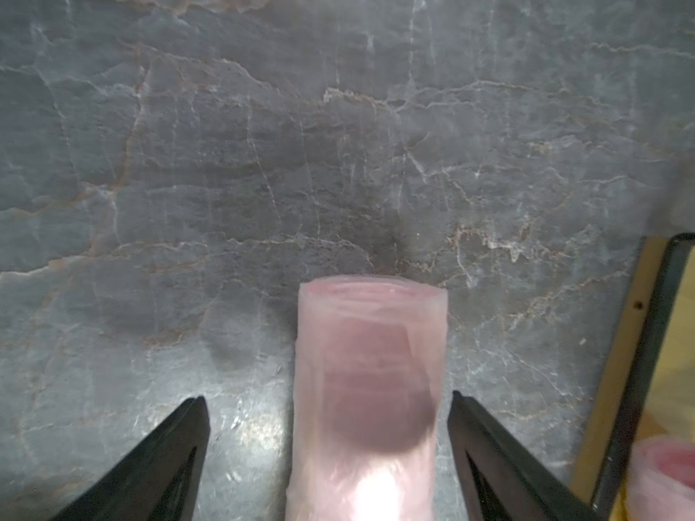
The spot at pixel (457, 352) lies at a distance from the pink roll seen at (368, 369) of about 8 cm.
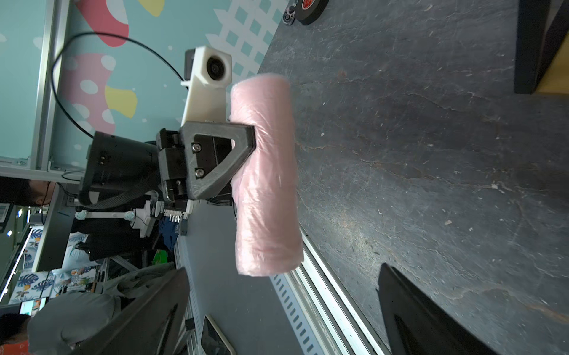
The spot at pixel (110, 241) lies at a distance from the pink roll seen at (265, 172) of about 172 cm.
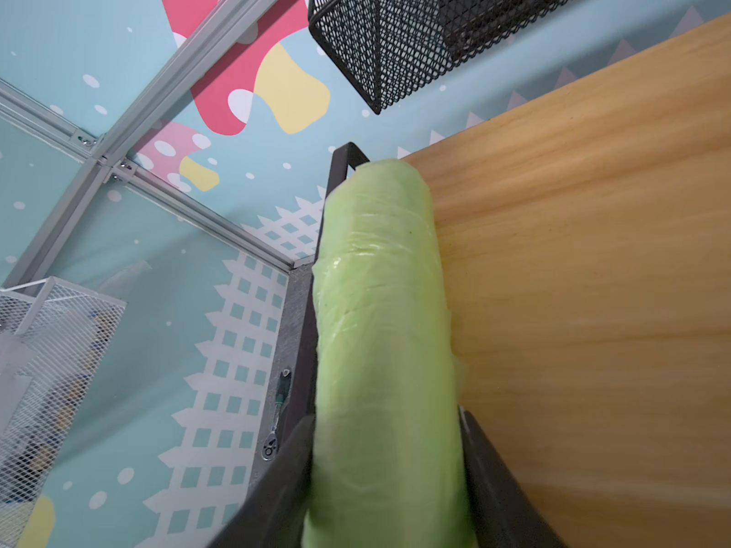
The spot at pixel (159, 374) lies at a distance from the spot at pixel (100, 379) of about 8 cm.
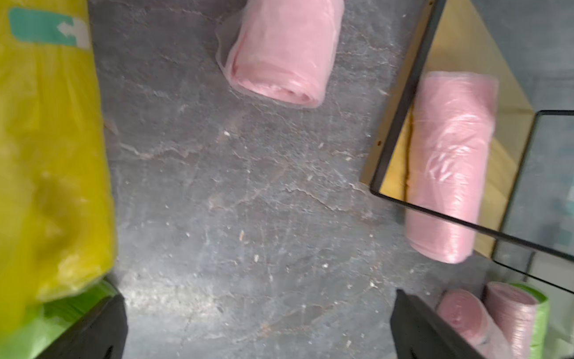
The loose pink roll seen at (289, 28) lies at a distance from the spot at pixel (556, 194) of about 67 cm.
